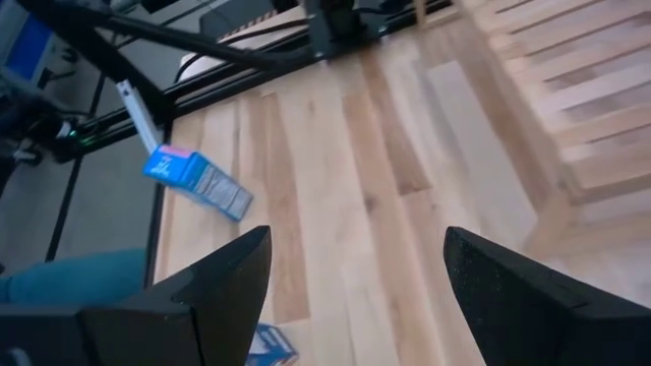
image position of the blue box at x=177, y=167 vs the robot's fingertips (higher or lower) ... higher
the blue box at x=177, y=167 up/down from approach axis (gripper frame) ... 6 cm down
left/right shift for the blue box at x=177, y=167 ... 18 cm left
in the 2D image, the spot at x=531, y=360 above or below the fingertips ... below
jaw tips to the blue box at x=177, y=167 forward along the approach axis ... 26 cm
